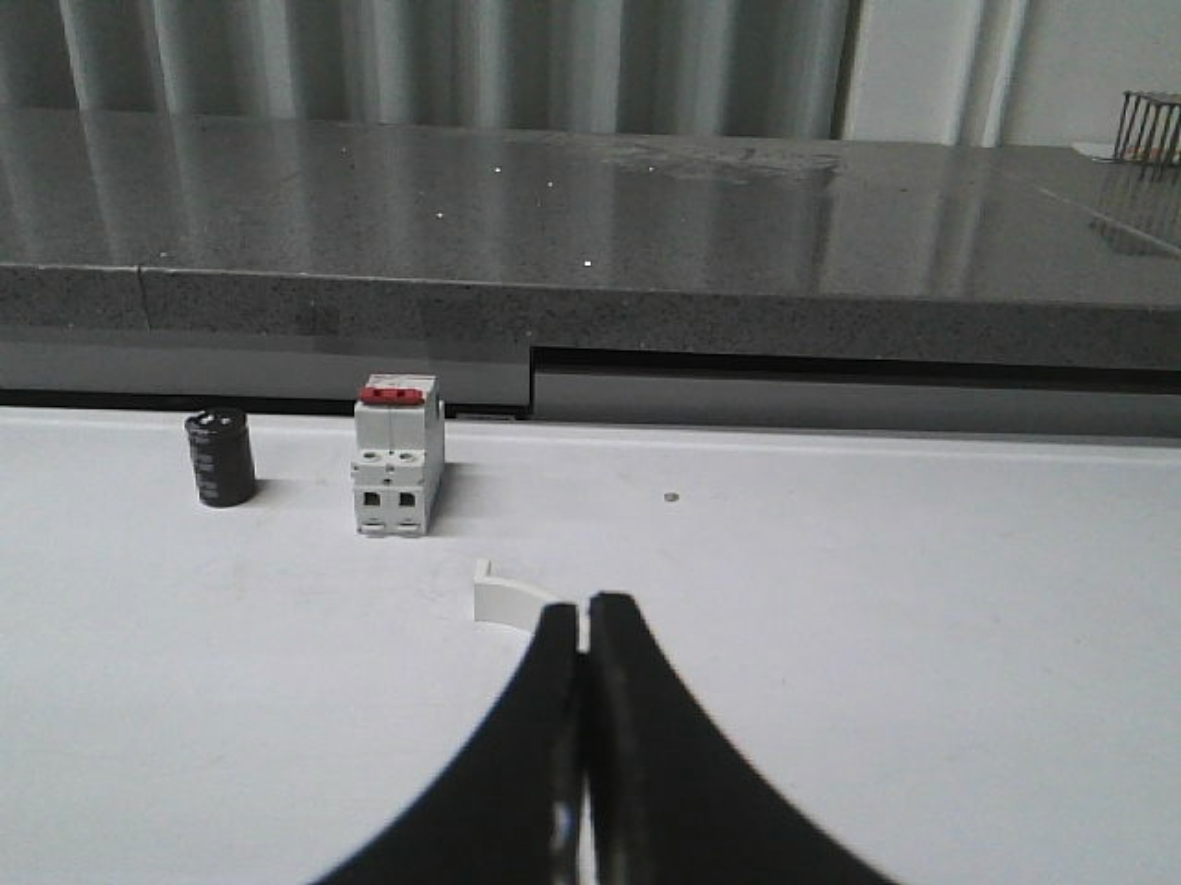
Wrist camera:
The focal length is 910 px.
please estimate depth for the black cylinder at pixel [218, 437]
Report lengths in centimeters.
Roughly 47.1 centimetres from the viewpoint.

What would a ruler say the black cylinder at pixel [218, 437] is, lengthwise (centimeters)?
That's around 5.1 centimetres.

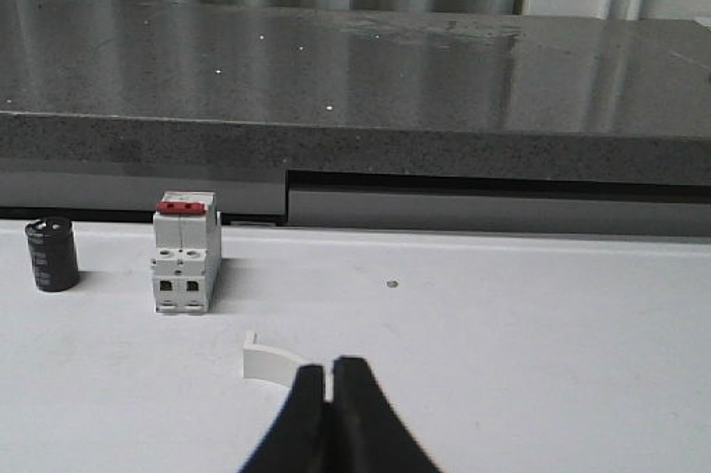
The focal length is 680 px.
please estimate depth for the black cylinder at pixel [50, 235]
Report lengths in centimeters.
Roughly 47.1 centimetres from the viewpoint.

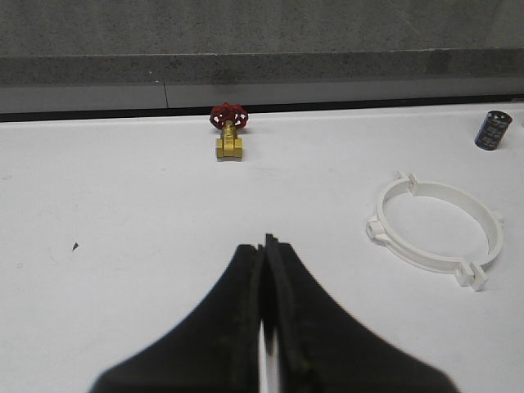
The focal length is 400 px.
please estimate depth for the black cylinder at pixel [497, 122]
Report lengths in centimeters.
Roughly 51.0 centimetres from the viewpoint.

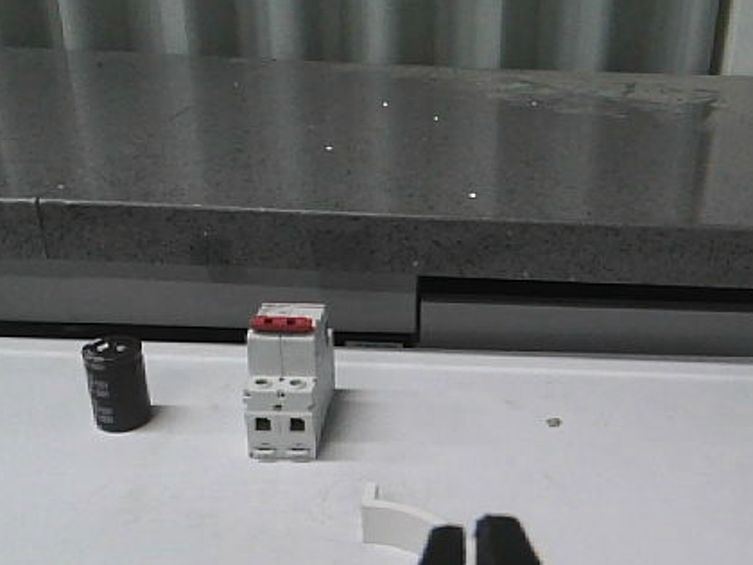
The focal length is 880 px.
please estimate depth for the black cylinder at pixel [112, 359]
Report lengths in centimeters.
Roughly 47.1 centimetres from the viewpoint.

